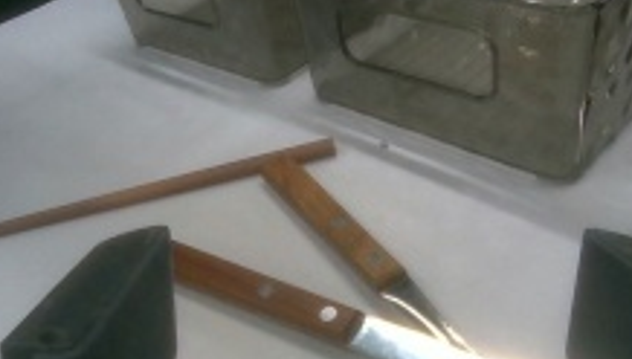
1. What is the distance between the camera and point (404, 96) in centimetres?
29.5 cm.
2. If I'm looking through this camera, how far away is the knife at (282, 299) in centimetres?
22.1 cm.
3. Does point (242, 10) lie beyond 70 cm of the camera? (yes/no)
No.
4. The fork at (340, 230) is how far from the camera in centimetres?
24.5 cm.
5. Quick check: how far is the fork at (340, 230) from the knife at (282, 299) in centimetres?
3.9 cm.
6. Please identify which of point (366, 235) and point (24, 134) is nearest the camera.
Point (366, 235).
